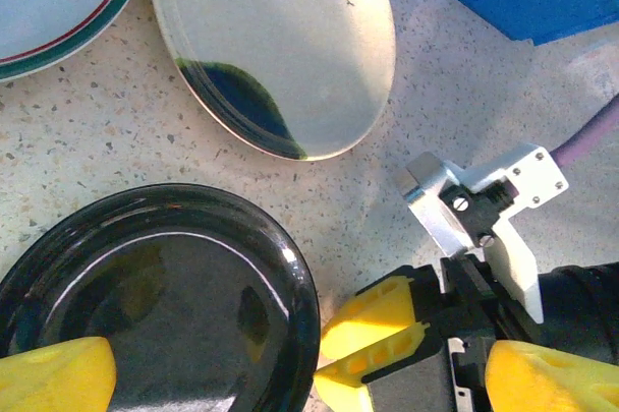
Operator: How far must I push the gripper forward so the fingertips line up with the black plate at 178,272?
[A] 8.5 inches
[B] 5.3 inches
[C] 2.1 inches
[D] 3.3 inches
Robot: [D] 3.3 inches
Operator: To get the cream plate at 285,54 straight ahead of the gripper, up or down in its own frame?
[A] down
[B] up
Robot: [B] up
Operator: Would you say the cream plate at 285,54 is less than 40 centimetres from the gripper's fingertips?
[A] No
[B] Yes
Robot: [B] Yes
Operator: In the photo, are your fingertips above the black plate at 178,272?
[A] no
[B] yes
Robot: [A] no
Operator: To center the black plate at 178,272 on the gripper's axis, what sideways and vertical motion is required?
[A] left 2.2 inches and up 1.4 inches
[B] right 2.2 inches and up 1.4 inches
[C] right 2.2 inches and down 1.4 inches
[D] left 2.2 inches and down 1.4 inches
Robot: [D] left 2.2 inches and down 1.4 inches
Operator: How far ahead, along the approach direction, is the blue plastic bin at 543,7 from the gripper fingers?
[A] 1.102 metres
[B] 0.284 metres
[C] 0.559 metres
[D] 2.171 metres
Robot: [B] 0.284 metres
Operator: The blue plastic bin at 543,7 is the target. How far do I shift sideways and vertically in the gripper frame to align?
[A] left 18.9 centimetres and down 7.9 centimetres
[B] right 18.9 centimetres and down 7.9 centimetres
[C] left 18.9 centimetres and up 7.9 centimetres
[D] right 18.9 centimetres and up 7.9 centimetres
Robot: [D] right 18.9 centimetres and up 7.9 centimetres
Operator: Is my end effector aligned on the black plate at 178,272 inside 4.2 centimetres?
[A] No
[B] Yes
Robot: [A] No
